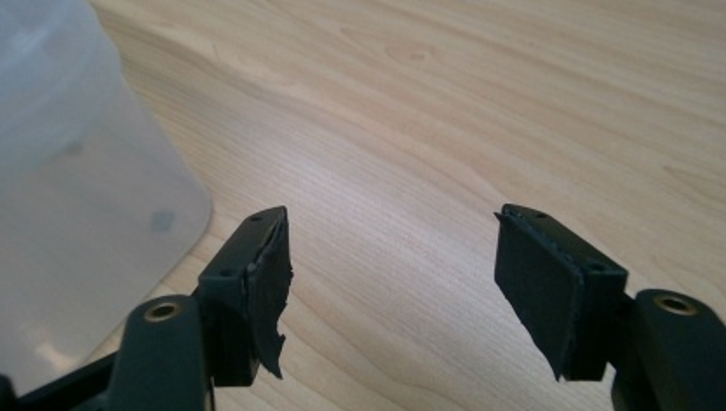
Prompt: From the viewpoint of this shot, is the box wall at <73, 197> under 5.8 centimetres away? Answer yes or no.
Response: no

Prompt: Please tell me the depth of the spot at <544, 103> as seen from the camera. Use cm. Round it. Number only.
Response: 23

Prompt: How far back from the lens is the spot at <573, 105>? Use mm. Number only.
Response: 225

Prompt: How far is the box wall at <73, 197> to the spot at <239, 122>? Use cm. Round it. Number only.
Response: 12

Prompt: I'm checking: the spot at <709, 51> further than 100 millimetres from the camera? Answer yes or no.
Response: yes

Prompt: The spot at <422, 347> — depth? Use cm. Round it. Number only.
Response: 16

